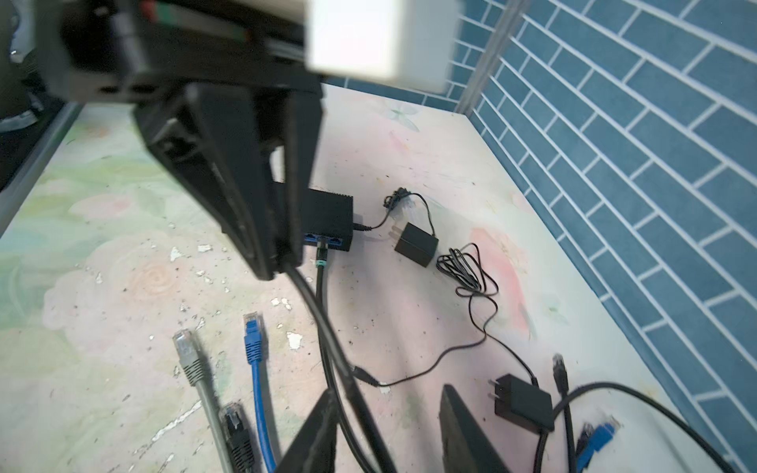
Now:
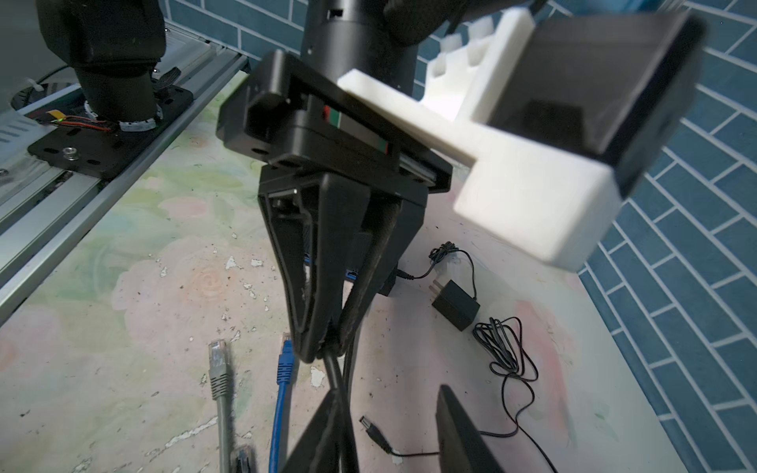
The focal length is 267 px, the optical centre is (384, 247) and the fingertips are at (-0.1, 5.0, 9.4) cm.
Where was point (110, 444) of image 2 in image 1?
[90, 455]
